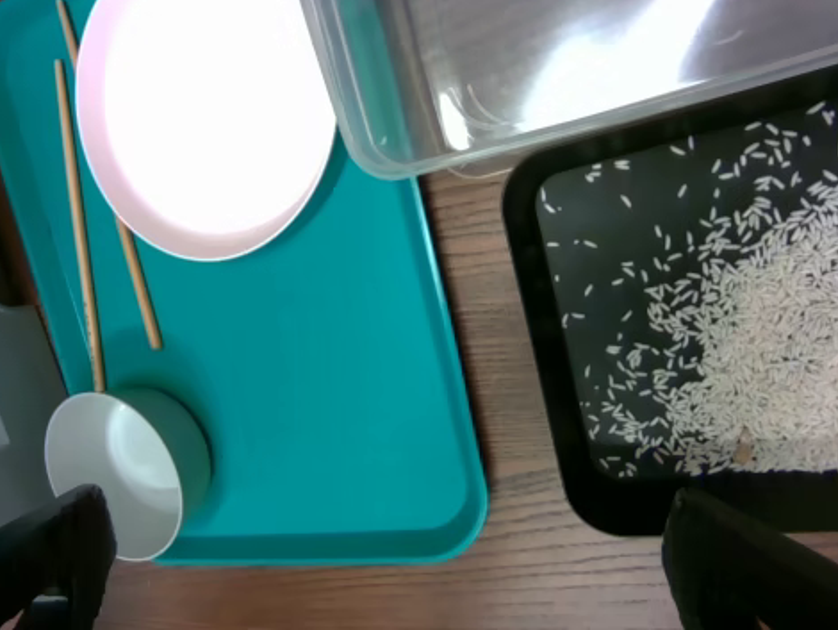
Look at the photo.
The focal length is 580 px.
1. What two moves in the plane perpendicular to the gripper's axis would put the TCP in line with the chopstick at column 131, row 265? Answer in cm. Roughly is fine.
The alignment correction needed for the chopstick at column 131, row 265 in the end effector's frame is 18 cm to the left and 7 cm down.
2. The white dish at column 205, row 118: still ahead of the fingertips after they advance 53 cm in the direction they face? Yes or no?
No.
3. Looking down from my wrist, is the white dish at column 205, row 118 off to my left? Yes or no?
Yes.
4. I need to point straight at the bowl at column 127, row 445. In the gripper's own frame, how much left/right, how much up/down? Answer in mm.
In gripper coordinates, pointing the fingers straight at the bowl at column 127, row 445 calls for a shift of 196 mm to the left and 205 mm down.
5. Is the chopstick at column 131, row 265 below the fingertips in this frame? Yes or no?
No.
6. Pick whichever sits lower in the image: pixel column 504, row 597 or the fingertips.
Pixel column 504, row 597 is lower in the image.
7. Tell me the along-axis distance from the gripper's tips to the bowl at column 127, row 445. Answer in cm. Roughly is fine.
Approximately 28 cm.
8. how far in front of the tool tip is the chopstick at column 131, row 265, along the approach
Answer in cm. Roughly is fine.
30 cm ahead.
